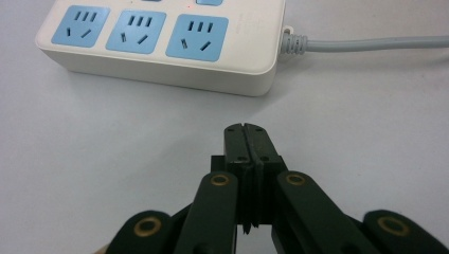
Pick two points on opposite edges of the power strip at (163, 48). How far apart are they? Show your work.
Physical size ≈ 15.8 cm
Edges: (40, 48), (279, 48)
Size in the image = 279 - 40 = 239 px
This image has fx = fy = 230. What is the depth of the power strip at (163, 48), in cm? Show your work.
Distance from the camera = focal length · physical size / size in the image = 230 · 15.8 / 239 = 15.2 cm
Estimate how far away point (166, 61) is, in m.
0.140
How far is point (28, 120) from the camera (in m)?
0.170
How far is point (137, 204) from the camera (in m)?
0.142
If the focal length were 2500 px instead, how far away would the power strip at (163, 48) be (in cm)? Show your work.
Distance from the camera = focal length · physical size / size in the image = 2500 · 15.8 / 239 = 165.3 cm
